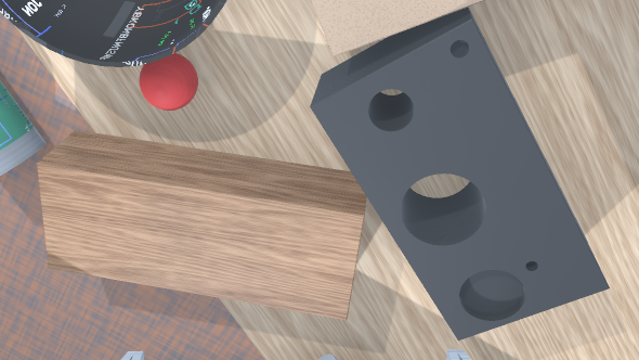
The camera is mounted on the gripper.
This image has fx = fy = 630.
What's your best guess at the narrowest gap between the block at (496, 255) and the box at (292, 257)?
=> 0.009 m
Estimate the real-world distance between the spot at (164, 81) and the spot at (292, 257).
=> 0.146 m
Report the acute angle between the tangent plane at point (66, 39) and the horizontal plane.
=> 78°
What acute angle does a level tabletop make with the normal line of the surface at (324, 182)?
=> 0°
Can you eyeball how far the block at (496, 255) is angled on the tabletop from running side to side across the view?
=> 59°
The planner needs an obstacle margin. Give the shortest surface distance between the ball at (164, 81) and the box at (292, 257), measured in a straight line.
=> 0.037 m
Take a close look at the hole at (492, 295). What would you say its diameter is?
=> 0.042 m
